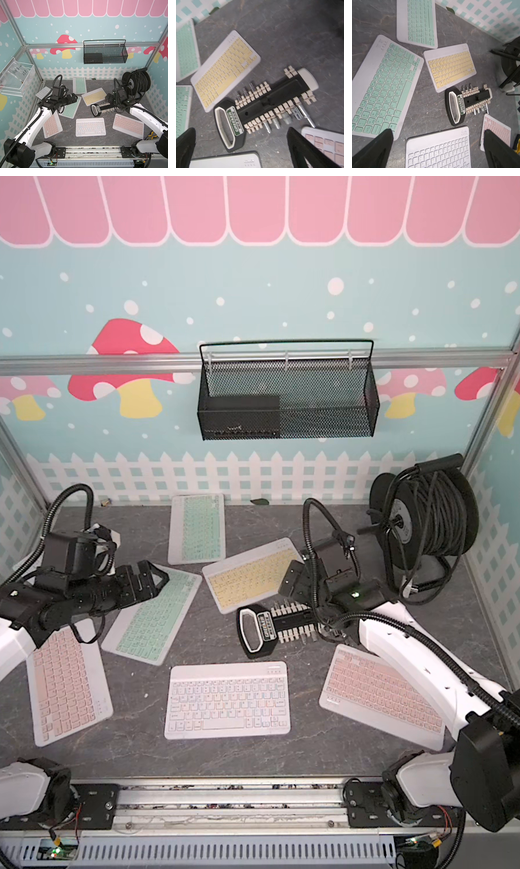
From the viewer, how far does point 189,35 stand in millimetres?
361

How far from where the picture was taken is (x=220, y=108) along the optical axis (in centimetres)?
27.5

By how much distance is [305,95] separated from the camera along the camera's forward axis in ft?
0.79

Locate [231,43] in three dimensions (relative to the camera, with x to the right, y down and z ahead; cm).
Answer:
(-10.0, -13.1, 30.9)

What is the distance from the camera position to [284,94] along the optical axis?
24.5cm

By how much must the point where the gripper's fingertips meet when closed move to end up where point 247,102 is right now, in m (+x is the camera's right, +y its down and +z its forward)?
(-0.018, 0.001, 0.169)

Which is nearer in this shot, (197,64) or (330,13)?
(330,13)

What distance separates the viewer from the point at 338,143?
0.23m

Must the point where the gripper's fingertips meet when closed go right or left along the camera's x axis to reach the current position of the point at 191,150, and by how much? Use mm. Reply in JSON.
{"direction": "left", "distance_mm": 46}

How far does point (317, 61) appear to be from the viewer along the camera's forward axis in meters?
0.26

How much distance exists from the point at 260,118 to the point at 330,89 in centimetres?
17.0

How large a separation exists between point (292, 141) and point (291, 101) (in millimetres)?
156

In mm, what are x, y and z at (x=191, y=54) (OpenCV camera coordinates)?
(-289, -116, 344)

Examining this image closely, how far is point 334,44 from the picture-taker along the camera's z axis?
0.835ft

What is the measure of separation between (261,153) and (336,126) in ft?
0.58

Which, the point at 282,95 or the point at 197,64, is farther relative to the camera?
the point at 197,64

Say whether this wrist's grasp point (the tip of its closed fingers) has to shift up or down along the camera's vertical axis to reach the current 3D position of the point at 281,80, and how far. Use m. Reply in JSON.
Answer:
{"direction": "up", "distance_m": 0.056}

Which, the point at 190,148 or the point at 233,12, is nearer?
the point at 190,148

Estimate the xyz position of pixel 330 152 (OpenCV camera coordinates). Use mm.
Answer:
(138, 130, 228)

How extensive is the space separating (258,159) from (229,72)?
23.9 centimetres

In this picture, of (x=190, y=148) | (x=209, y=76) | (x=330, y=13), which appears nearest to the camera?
(x=190, y=148)

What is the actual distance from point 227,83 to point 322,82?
0.25 metres

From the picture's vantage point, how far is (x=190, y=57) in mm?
342

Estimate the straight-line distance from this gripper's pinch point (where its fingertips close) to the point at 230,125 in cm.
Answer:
18.9

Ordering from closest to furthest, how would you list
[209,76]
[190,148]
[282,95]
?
[190,148] → [282,95] → [209,76]

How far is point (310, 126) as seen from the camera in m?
0.24

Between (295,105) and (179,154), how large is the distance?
0.23 meters
